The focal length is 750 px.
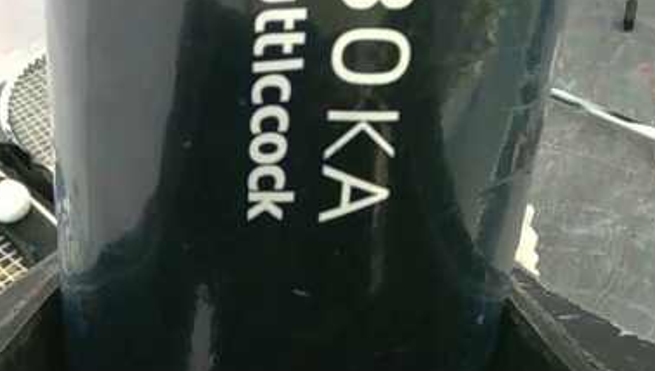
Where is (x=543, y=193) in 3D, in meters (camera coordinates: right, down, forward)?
(0.130, 0.004, 0.462)

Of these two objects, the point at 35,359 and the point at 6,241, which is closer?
the point at 35,359

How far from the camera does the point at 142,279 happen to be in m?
0.086

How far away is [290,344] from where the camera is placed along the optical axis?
0.085 meters

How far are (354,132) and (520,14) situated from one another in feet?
0.070

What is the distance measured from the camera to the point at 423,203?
81mm

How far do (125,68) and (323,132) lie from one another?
22mm

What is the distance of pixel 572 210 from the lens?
449 millimetres

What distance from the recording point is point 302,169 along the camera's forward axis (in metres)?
0.077

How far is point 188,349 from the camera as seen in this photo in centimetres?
8.7

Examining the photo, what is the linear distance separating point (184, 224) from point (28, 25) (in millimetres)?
664

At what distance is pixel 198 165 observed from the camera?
0.078 m

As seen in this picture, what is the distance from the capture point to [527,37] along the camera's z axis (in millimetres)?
80

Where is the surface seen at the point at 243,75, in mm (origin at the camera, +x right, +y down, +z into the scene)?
(-8, -11, 73)

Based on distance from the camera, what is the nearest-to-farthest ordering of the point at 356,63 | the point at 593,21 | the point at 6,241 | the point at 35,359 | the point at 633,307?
the point at 356,63 → the point at 35,359 → the point at 633,307 → the point at 6,241 → the point at 593,21

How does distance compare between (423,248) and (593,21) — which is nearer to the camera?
(423,248)

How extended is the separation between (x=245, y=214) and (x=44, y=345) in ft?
0.157

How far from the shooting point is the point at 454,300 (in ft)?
0.296

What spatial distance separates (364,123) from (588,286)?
36.1cm

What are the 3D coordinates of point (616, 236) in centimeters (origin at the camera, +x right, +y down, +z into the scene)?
(16.1, 2.8, 43.0)

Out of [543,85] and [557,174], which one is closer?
[543,85]

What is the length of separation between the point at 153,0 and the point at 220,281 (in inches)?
1.21

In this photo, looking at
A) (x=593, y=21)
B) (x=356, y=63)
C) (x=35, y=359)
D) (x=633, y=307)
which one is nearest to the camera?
(x=356, y=63)
